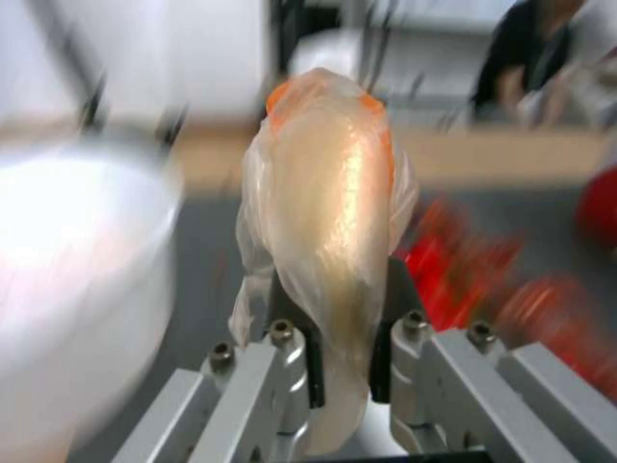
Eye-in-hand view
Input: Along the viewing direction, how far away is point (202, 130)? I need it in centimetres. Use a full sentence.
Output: The camera is separated from point (202, 130) by 62.4 centimetres.
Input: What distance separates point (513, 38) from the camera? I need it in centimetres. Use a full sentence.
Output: Measured from the camera, point (513, 38) is 162.8 centimetres away.
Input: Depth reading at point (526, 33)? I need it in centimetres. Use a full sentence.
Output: Looking through the camera, point (526, 33) is about 159.5 centimetres away.
